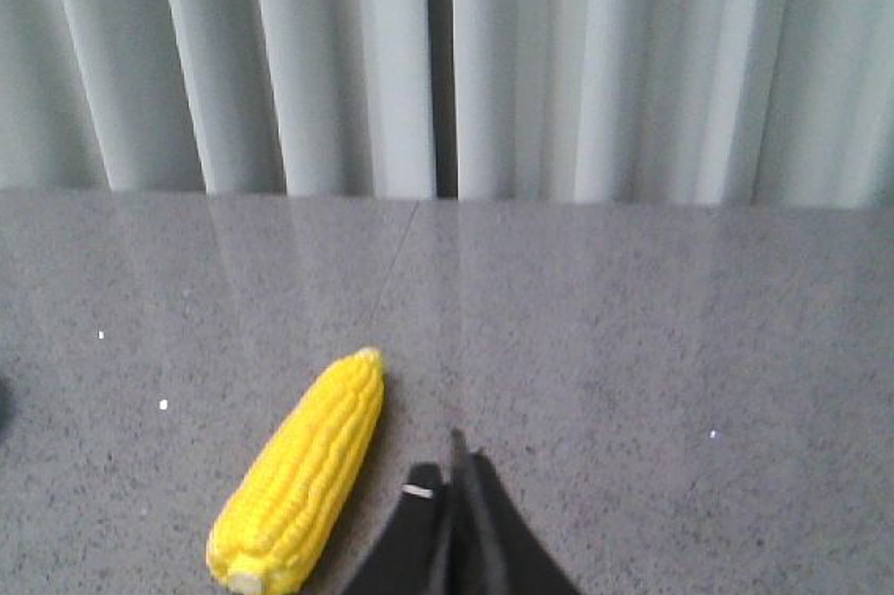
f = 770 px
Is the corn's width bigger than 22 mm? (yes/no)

Yes.

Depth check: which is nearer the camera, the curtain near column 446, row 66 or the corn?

The corn.

